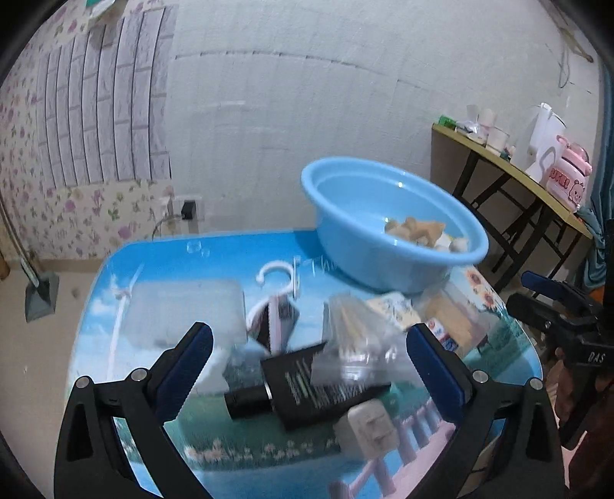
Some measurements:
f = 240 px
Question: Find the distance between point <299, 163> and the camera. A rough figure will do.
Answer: Roughly 72 cm.

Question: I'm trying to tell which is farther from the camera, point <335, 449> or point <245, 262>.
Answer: Point <245, 262>.

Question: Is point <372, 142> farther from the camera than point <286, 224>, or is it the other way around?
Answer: Point <286, 224>.

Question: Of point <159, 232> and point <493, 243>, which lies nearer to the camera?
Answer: Point <159, 232>.

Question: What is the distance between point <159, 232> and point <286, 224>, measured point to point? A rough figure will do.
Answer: Roughly 50 cm.

